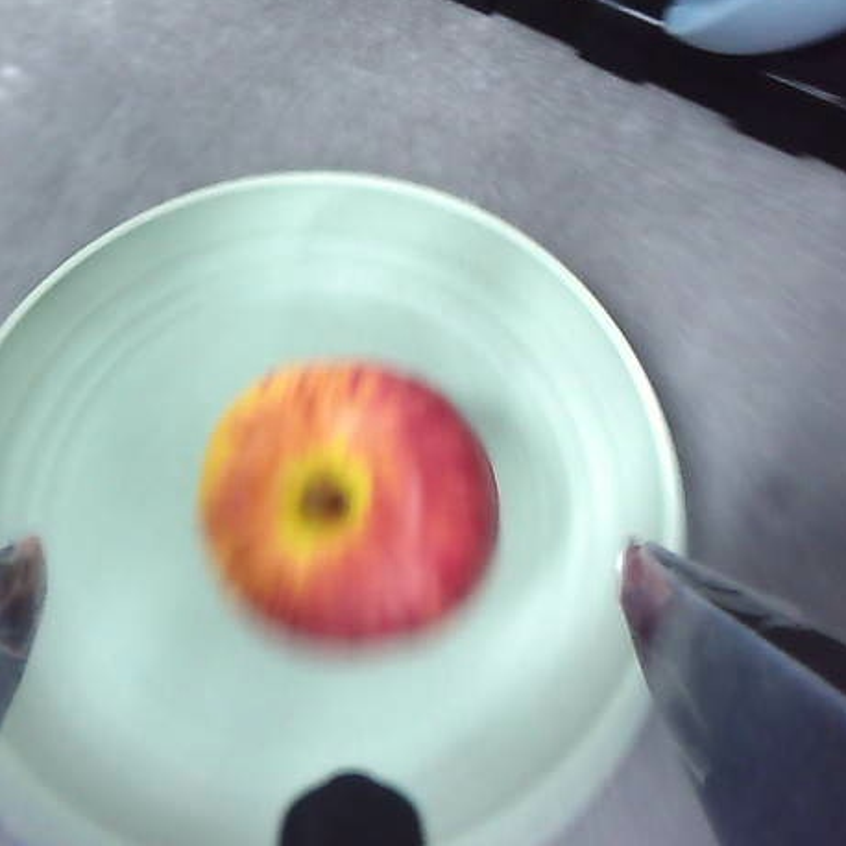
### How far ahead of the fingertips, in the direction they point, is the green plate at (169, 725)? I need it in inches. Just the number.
2.4

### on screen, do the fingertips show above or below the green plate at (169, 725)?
above

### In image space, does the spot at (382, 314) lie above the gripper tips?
yes

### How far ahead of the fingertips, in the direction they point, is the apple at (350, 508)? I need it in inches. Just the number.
1.4

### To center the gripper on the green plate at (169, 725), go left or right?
left

